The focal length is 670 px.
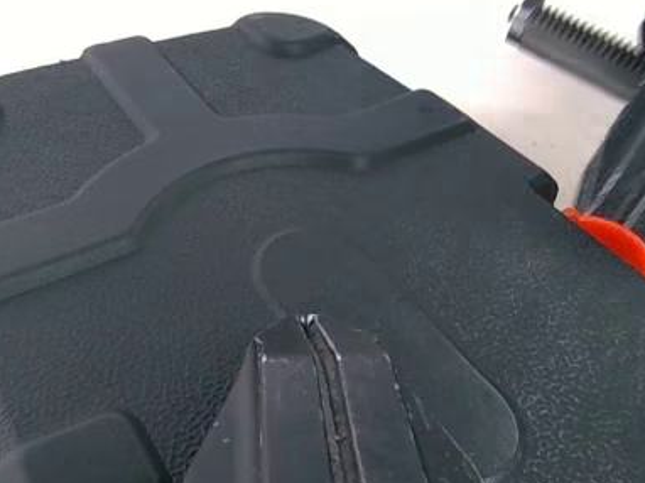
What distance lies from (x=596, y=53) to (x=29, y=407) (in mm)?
200

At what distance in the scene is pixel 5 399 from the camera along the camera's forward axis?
100 millimetres

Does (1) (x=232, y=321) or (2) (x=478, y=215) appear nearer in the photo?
(1) (x=232, y=321)

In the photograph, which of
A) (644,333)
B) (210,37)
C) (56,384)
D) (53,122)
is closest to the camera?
(56,384)

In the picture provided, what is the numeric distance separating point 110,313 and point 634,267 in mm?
104

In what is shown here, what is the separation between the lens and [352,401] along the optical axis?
0.232 ft

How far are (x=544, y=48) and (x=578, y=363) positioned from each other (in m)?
0.141

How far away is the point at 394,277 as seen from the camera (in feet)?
0.424

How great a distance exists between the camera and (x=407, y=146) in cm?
15.8

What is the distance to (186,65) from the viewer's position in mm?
177

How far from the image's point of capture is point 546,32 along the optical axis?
0.229 metres

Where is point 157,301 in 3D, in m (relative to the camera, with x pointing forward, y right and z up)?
(0.116, -0.029, -0.011)

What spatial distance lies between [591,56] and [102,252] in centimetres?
17.3

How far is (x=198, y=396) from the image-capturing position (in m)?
0.104

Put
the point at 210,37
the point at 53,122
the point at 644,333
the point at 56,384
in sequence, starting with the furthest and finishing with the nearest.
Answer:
the point at 210,37 > the point at 53,122 > the point at 644,333 > the point at 56,384

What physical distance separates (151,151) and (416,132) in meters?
0.061

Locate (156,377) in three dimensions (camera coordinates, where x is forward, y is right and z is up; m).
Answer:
(0.105, -0.027, -0.022)

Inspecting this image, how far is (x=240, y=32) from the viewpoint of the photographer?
193 mm

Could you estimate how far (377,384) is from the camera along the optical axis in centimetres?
7.5

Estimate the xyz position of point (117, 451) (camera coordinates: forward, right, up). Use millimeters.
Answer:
(96, -31, -32)

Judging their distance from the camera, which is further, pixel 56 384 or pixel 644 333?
pixel 644 333

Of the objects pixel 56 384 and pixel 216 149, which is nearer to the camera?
pixel 56 384
